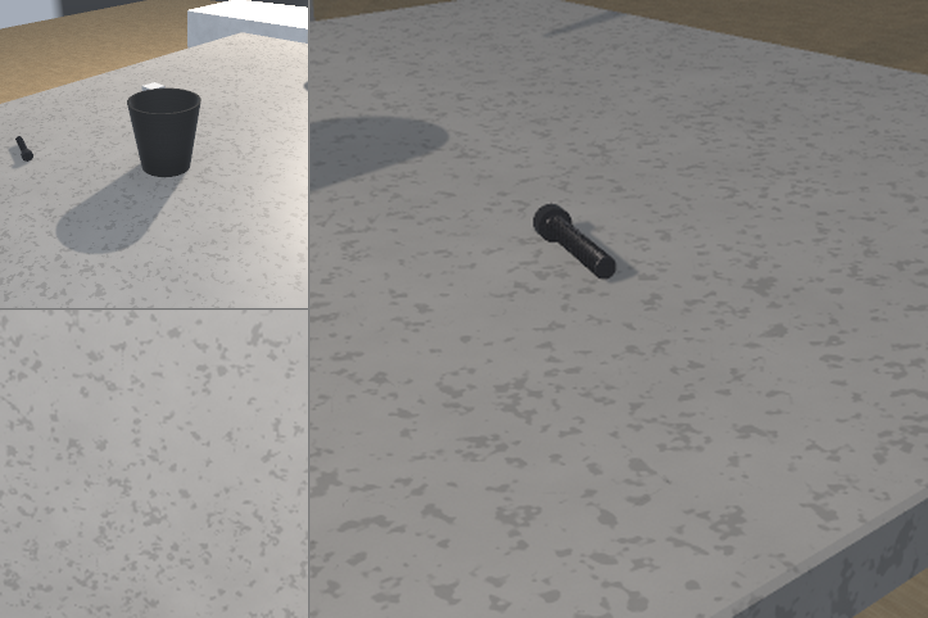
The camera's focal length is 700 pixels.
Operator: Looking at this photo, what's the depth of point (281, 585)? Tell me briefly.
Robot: The camera is 52cm from point (281, 585).
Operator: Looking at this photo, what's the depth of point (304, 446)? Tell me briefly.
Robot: The camera is 45cm from point (304, 446).
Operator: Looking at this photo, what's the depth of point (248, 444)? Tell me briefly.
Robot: The camera is 45cm from point (248, 444).
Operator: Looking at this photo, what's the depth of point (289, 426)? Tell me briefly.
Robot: The camera is 44cm from point (289, 426).
